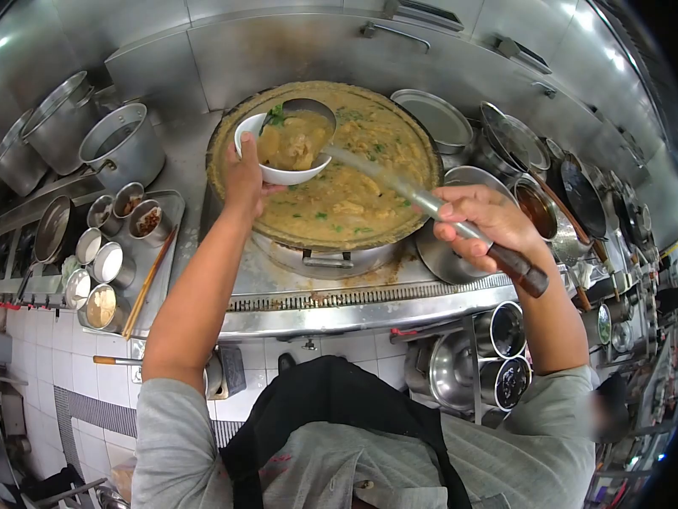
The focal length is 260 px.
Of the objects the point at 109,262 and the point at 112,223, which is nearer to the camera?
the point at 109,262

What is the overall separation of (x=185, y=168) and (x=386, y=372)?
4.089 ft

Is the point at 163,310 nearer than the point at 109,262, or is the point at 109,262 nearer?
the point at 163,310

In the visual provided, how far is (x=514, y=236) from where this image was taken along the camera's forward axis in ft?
0.69

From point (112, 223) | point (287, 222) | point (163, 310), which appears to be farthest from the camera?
point (112, 223)

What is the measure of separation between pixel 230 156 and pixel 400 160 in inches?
15.40

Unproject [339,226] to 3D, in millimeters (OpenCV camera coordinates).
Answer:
(0, -54, 501)

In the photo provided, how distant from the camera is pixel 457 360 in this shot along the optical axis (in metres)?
0.84

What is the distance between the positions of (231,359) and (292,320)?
1.961 ft

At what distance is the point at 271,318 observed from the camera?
597mm

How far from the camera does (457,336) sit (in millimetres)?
850

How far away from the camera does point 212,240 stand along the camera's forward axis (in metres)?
0.30

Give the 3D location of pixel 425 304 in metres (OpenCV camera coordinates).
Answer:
(0.227, 0.128, 0.646)

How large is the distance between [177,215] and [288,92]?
19.39 inches

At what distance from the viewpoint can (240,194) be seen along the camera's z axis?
328 mm

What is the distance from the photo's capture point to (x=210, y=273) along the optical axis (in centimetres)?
29.5

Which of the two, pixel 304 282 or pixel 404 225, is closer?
pixel 404 225

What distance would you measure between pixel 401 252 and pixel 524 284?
1.822ft

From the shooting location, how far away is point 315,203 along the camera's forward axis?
0.51 metres

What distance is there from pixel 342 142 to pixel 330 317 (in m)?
0.43

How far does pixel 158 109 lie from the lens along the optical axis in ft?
2.53

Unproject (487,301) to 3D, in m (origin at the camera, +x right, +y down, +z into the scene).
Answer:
(0.456, 0.137, 0.693)

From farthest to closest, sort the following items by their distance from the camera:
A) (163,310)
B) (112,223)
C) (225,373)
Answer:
(225,373) > (112,223) > (163,310)
